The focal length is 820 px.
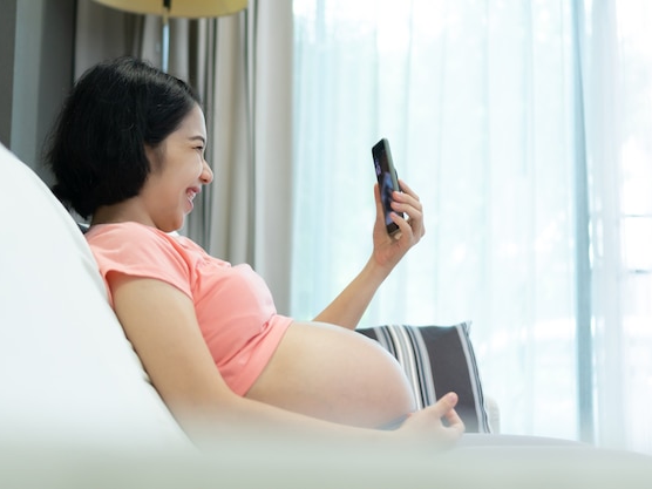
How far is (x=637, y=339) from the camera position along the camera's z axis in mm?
2648

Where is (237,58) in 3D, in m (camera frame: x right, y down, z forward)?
(-0.31, -0.66, 2.88)

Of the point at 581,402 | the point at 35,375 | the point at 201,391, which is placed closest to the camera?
the point at 35,375

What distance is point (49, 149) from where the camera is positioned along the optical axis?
115 cm

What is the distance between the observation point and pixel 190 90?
1.14 m

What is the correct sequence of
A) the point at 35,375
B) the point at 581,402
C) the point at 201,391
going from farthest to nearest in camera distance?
1. the point at 581,402
2. the point at 201,391
3. the point at 35,375

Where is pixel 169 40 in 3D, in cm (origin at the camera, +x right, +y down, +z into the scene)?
(-55, -72, 289)

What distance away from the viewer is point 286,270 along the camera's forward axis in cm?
277

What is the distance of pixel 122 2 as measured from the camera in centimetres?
246

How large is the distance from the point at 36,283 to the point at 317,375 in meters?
0.48

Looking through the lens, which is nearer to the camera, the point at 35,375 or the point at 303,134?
the point at 35,375

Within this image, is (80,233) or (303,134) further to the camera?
(303,134)

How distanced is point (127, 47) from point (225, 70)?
394mm

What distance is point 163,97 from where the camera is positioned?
107 centimetres

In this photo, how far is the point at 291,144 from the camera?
283 centimetres

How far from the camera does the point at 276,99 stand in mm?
2842

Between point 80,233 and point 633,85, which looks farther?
point 633,85

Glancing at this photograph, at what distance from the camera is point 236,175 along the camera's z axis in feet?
9.29

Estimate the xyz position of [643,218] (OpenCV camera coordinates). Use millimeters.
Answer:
(1043, -85, 2702)

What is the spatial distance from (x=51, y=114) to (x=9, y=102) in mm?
315

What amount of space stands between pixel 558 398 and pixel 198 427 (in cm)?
223

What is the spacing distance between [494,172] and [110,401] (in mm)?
2501

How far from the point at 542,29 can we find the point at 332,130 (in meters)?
0.80
